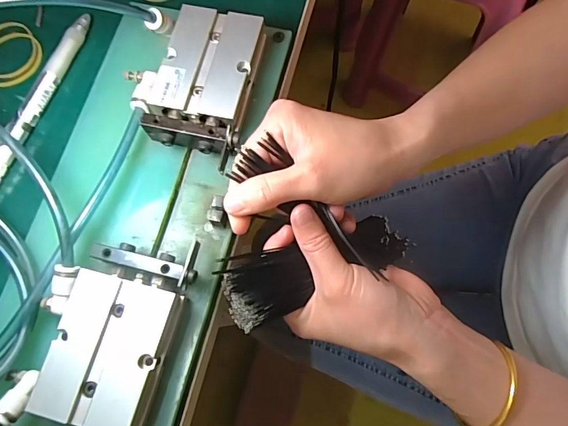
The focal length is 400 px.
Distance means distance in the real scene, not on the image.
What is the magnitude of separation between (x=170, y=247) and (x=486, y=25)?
0.771m

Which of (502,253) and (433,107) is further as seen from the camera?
(502,253)

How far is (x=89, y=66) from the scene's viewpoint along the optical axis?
0.968 ft

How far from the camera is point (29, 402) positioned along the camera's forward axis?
199 millimetres

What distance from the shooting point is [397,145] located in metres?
0.228

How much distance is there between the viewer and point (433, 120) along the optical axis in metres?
0.236

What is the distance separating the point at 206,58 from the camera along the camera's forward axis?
0.259m

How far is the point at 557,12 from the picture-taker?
0.907ft

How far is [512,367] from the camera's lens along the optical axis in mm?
234

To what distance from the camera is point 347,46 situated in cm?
118.5

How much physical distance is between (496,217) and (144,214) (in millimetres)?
358

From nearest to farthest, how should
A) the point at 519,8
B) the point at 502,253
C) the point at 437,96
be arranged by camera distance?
1. the point at 437,96
2. the point at 502,253
3. the point at 519,8

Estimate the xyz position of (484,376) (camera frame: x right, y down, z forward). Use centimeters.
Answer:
(11.6, 9.4, 22.3)

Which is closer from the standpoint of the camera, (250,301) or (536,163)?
(250,301)

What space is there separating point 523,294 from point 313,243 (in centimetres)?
25.5

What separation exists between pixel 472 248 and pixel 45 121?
16.25 inches

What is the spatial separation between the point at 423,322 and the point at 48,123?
0.276m

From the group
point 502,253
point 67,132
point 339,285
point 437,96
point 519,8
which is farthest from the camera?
point 519,8

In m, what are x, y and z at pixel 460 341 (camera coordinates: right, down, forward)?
(0.103, 0.075, 0.228)

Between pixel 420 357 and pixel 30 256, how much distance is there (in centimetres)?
22.9

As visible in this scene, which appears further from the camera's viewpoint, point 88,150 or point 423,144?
point 88,150

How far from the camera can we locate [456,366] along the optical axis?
0.223 meters

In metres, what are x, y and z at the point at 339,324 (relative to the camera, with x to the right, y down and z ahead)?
(0.032, 0.064, 0.226)
